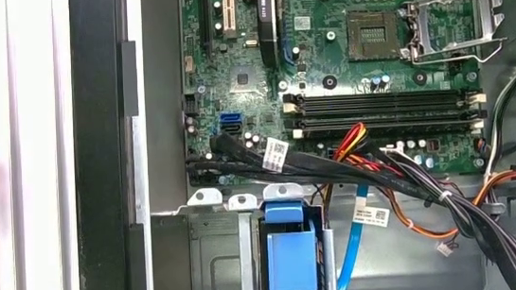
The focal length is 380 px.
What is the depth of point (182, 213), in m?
0.168
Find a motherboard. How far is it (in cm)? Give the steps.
Location: (300, 50)
Opposite edges: (183, 68), (478, 68)
Size in the image = 478 - 183 = 295 px
True size ≈ 24.2 cm
Depth = focal length * true size / size in the image = 380 * 24.2 / 295 = 31.2 cm
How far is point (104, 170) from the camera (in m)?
0.147
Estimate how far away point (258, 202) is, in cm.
16.5
